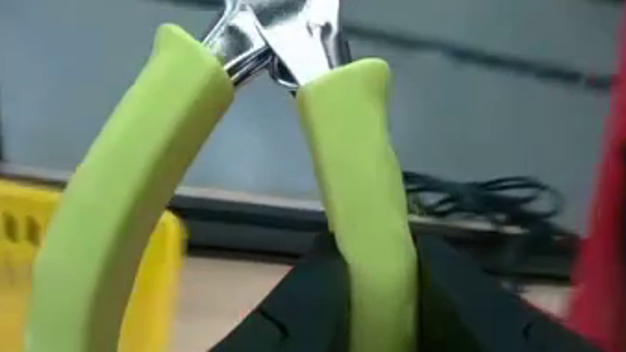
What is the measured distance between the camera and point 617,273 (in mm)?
199

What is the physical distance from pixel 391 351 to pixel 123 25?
65.38 inches

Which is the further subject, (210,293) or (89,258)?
(210,293)

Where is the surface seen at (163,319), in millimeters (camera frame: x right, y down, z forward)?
(-50, 48, 202)

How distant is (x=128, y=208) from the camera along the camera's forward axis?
103mm

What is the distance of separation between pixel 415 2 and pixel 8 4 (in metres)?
1.402

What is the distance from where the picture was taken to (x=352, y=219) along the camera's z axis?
0.099 metres

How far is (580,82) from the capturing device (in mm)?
2328

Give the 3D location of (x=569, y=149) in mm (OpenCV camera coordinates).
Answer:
(868, -92, 2013)

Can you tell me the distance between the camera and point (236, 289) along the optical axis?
0.274 metres

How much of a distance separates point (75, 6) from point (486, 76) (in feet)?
4.454

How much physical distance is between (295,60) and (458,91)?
1972mm

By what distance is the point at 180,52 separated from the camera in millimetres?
108

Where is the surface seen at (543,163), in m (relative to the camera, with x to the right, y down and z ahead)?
(0.739, -0.039, 1.911)

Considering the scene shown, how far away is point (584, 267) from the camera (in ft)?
0.681

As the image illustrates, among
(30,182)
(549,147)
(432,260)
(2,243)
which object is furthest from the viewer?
(549,147)

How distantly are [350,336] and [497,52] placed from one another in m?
2.319

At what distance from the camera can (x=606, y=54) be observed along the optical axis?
99.93 inches

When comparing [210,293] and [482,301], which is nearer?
[482,301]

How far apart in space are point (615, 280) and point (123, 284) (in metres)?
0.165

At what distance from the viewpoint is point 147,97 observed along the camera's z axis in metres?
0.106

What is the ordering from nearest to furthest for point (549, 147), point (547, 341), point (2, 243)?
point (547, 341)
point (2, 243)
point (549, 147)

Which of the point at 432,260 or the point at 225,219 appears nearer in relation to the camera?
the point at 432,260
